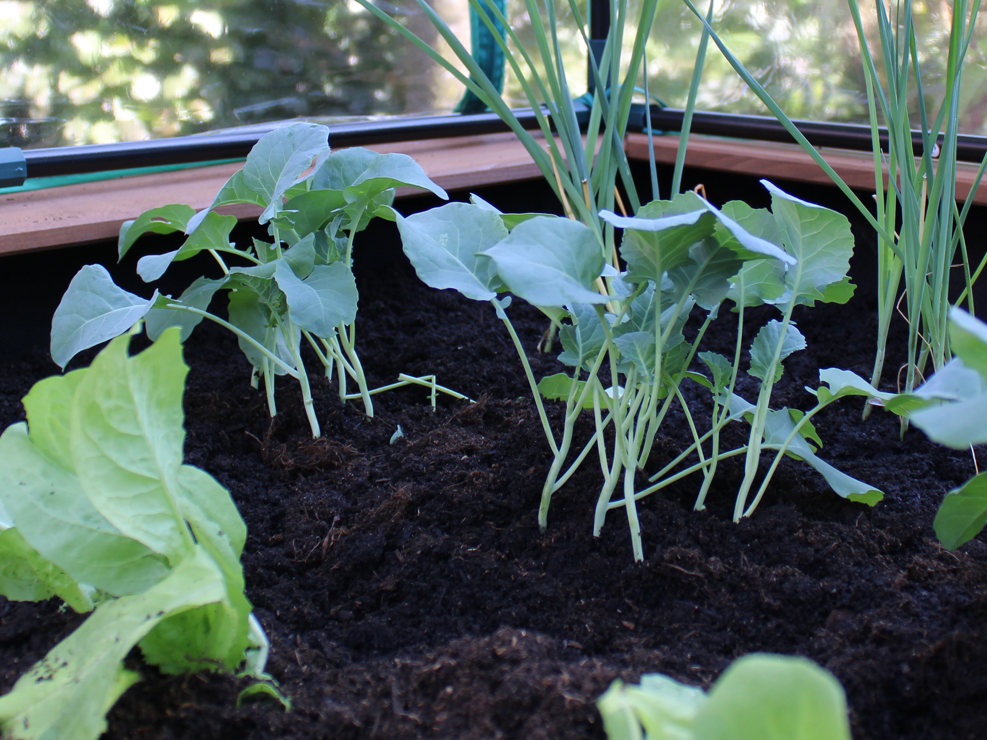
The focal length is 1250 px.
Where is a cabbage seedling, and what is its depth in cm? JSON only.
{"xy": [655, 328], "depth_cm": 42.0}
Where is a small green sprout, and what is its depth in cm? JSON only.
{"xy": [269, 270], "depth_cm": 48.1}
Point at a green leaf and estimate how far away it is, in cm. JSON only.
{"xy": [88, 686], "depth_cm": 31.8}
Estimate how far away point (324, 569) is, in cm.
42.9
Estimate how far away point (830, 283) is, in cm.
43.9
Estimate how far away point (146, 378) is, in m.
0.34
